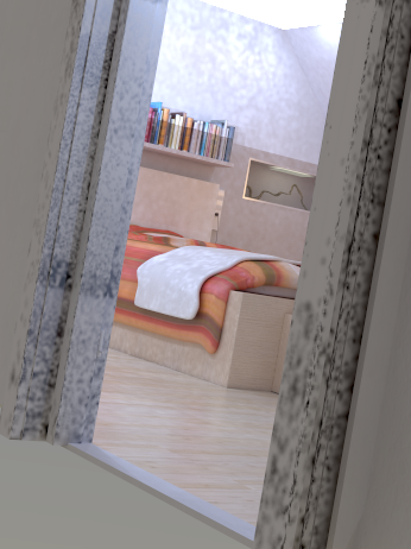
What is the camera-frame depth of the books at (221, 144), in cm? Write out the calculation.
Opposite edges: (224, 121), (217, 159)
Physical size across the line of sight ≈ 27.1 cm
Size in the image = √((224 − 217)² + (159 − 121)²) = 39 px
Focal length ≈ 1050 px
Depth = focal length × physical size ÷ size in the image = 1050 × 27.1 ÷ 39 = 729.6 cm
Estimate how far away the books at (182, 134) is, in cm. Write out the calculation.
Opposite edges: (185, 113), (179, 150)
Physical size across the line of sight ≈ 25.6 cm
Size in the image = √((185 − 179)² + (150 − 113)²) = 37 px
Depth = focal length × physical size ÷ size in the image = 1050 × 25.6 ÷ 37 = 726.5 cm
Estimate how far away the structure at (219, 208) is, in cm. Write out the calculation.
Opposite edges: (221, 189), (214, 233)
Physical size across the line of sight ≈ 31.1 cm
Size in the image = √((221 − 214)² + (233 − 189)²) = 45 px
Depth = focal length × physical size ÷ size in the image = 1050 × 31.1 ÷ 45 = 725.7 cm
